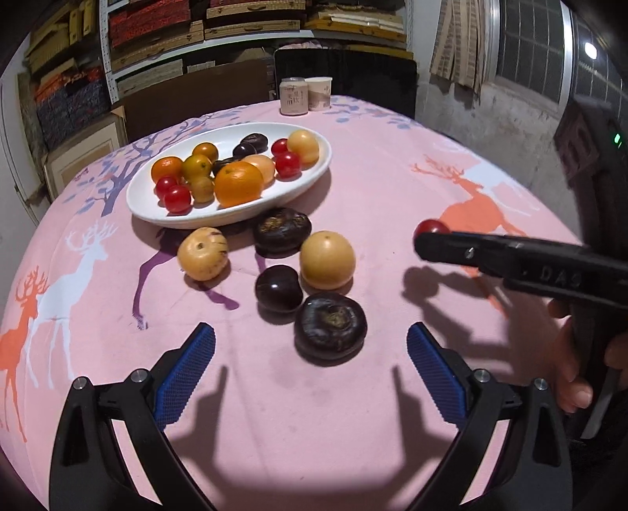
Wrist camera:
Query: Which lies at a shorter distance from the camera: the round yellow fruit at pixel (327, 260) or the dark wrinkly fruit at pixel (331, 325)?
Result: the dark wrinkly fruit
Query: How wide does the small dark plum measure?
Result: 2.9cm
Query: Give an estimate of the distance between the round yellow fruit at pixel (327, 260) and the small dark plum at pixel (279, 288).
Result: 3.5cm
Query: If you stretched a string from the tomato at pixel (431, 227) straight to the dark wrinkly fruit at pixel (331, 325), how long would it be?
Result: 8.9cm
Query: the depth at the tomato?
Result: 14.2cm
Query: Is the small dark plum nearer the camera than the white oval plate, or is it the reverse?
Result: the small dark plum
